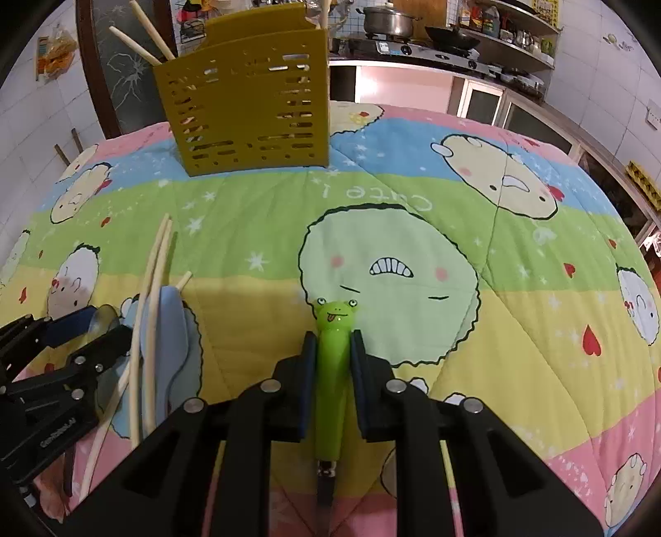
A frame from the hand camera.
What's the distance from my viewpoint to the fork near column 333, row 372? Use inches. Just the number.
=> 4.2
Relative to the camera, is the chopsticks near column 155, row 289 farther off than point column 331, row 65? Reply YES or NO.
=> NO
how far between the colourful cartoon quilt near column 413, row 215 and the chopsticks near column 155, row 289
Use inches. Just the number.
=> 7.2
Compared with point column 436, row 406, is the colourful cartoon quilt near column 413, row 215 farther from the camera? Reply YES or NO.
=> YES
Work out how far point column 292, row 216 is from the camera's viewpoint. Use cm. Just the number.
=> 17.7
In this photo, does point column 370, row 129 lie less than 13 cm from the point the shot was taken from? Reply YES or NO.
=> NO
